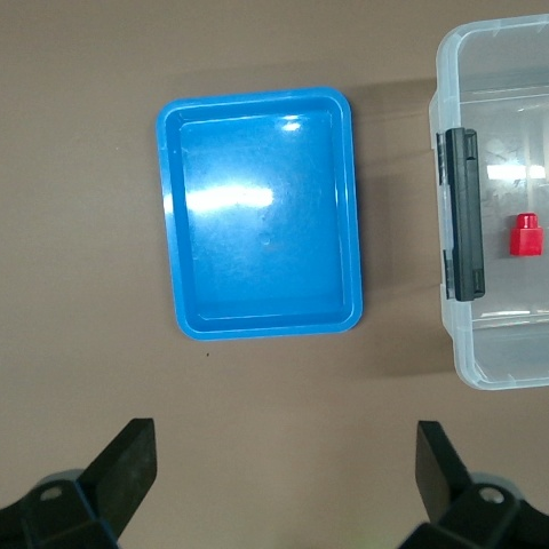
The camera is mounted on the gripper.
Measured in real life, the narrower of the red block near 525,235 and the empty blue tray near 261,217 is the red block.
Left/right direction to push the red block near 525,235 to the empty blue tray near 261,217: left.
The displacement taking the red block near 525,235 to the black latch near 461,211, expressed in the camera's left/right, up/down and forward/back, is 0.133 m to the left, 0.010 m up and 0.139 m back.
